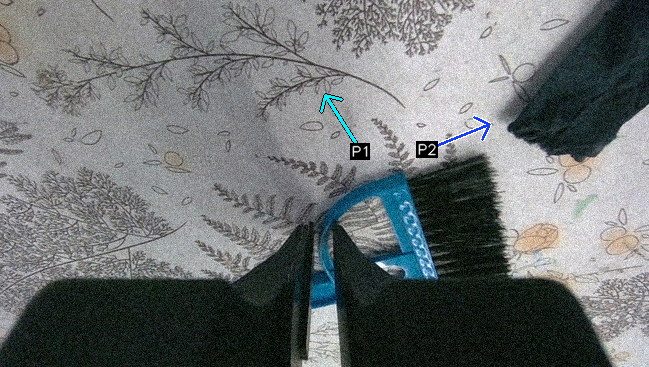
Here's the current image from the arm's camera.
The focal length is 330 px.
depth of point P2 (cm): 11.7
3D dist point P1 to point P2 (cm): 6.0
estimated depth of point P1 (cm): 11.4
